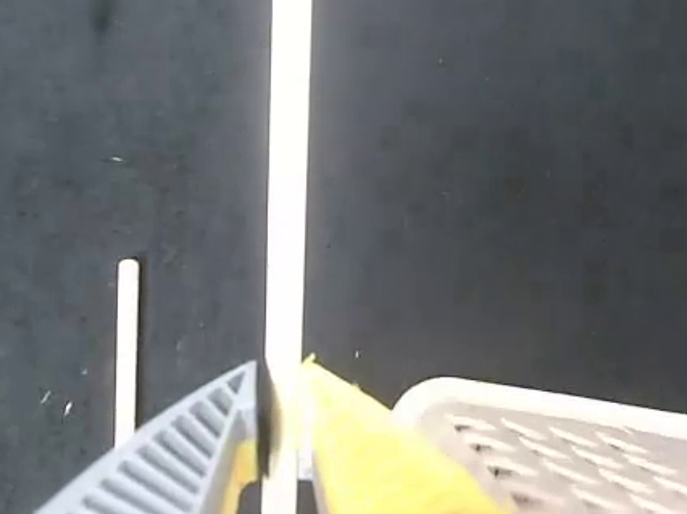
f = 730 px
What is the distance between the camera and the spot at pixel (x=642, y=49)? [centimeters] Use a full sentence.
From the lens, the spot at pixel (x=642, y=49) is about 23.7cm away.
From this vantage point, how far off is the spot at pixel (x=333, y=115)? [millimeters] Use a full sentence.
Measured from the camera, the spot at pixel (x=333, y=115) is 226mm away.
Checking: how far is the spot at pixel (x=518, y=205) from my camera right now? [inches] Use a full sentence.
The camera sees the spot at pixel (x=518, y=205) at a depth of 9.4in.
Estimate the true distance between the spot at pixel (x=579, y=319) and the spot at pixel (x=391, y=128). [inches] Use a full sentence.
A straight line from the spot at pixel (x=579, y=319) to the spot at pixel (x=391, y=128) would be 3.5in long.
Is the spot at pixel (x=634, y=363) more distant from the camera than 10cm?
Yes.
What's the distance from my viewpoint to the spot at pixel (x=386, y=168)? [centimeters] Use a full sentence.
From the viewpoint of this photo, the spot at pixel (x=386, y=168) is 23.1cm away.
